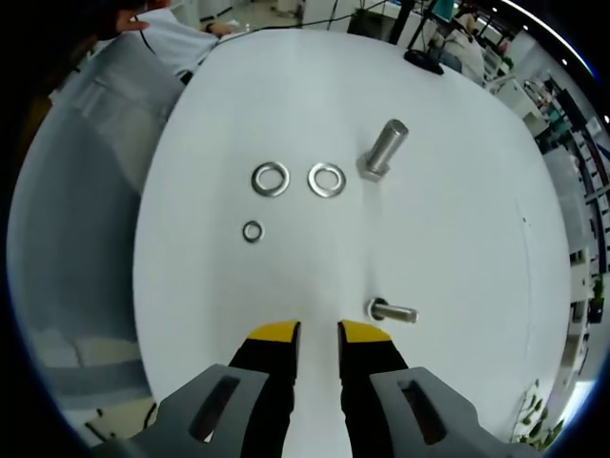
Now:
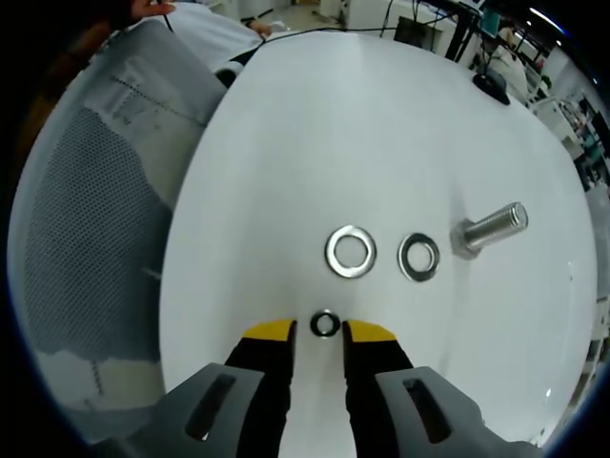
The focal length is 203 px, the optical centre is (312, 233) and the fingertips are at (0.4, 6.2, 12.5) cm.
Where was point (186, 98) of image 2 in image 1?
[153, 97]
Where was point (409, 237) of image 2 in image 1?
[318, 166]
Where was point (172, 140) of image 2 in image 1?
[141, 133]
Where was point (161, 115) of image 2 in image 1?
[133, 113]
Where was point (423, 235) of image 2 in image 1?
[330, 164]
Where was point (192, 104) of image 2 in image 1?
[157, 101]
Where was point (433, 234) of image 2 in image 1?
[339, 163]
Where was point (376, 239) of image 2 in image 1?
[290, 171]
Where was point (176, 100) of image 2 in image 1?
[145, 99]
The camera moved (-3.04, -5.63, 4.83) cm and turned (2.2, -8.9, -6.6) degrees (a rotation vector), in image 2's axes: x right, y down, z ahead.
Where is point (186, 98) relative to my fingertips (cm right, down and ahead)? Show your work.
Match in image 1: (153, 97)
Lens distortion: too large to triangulate
Estimated depth ≈ 16.0 cm
Right of the camera ≈ -14.5 cm
Down from the camera ≈ -15.4 cm
Offset = (right, down, depth) - fingertips = (-14.5, -15.4, 16.0) - (0.4, 6.2, 12.5) = (-14.9, -21.6, 3.5) cm
Would the fingertips close on that exact spot? no
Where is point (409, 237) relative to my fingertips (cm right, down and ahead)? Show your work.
Match in image 1: (318, 166)
Lens distortion: small
Without the rotation = (318, 166) rotated by (-2.2, 8.9, 6.6) degrees = (357, 176)
Parallax in y = 176 - 237 = -61 px
Pixels from centre = 176 - 233 = -57 px
Depth = (focal length × move down - pixels from centre × move ahead) / parallax = (203 × (-5.63) - (-57) × 4.83) / (-61) = (-1142.89 - (-275.31)) / (-61) = -867.58 / (-61) = 14.2 cm
Right of the camera ≈ 7.4 cm
Down from the camera ≈ 0.3 cm
Offset = (right, down, depth) - fingertips = (7.4, 0.3, 14.2) - (0.4, 6.2, 12.5) = (7.0, -5.9, 1.7) cm
Would the fingertips close on that exact spot? no
